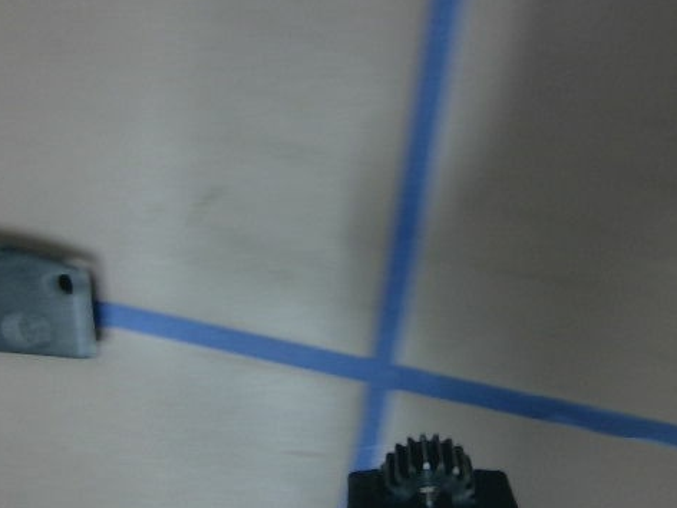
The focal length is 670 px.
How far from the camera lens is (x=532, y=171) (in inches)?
8.75

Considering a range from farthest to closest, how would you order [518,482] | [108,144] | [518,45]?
[518,482] → [108,144] → [518,45]

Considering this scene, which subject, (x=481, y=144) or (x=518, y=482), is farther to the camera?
(x=518, y=482)

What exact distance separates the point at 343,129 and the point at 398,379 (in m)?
0.094

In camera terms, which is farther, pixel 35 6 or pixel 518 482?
pixel 518 482

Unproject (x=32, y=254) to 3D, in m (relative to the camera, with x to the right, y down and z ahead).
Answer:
(-0.107, 0.000, 0.240)

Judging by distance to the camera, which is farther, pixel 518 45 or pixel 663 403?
pixel 663 403

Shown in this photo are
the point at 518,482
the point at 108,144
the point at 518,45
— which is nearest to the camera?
the point at 518,45

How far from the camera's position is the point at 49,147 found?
23.7cm

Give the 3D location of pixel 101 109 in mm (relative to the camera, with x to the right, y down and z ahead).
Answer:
(-80, -49, 231)

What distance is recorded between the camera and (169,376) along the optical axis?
0.257 meters

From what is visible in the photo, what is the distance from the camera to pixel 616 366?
0.238 meters

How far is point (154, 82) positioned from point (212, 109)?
2.1 cm

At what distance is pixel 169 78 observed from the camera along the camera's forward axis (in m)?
0.226

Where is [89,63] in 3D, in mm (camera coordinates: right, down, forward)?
(-82, -63, 227)

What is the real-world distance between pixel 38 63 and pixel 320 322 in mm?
129

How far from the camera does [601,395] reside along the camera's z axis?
0.242 m

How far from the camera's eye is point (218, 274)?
9.59 inches

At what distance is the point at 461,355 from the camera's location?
0.243m

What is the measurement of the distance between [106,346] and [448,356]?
12.9 cm

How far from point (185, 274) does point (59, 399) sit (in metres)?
0.075

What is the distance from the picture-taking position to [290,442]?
26.0cm
